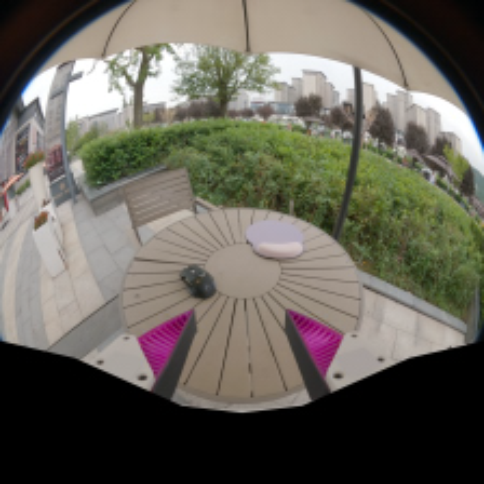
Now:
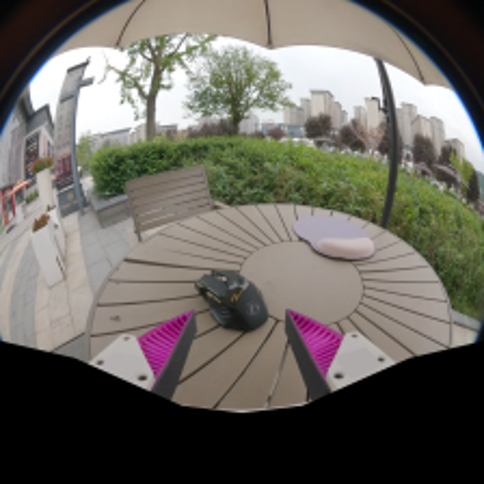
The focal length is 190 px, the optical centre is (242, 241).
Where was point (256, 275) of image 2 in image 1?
[213, 268]
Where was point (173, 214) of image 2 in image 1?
[162, 211]
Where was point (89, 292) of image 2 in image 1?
[91, 278]
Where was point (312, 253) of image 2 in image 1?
[252, 253]
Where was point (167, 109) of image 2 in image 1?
[155, 94]
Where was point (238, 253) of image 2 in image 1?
[205, 253]
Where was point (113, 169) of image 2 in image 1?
[104, 160]
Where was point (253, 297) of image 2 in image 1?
[207, 281]
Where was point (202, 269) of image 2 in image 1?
[182, 264]
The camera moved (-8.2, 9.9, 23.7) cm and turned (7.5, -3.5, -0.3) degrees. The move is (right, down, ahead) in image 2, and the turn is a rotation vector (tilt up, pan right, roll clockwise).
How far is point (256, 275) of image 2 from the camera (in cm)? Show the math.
Same point in image 1: (213, 268)
Lens distortion: small
With the camera's turn undone = (213, 268) rotated by (-7.5, 3.5, 0.3) degrees = (224, 294)
Disparity in x = 224 - 256 = -32 px
Pixels from centre = 224 - 242 = -18 px
Depth = (focal length × move right - pixels from centre × move ahead) / disparity = (190 × (-8.2) - (-18) × 23.7) / (-32) = (-1558 - (-426.6)) / (-32) = -1131.4 / (-32) = 35.4 cm
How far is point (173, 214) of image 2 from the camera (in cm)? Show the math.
Same point in image 1: (162, 211)
Lens distortion: too large to triangulate
Depth by eye ≈ 99.8 cm
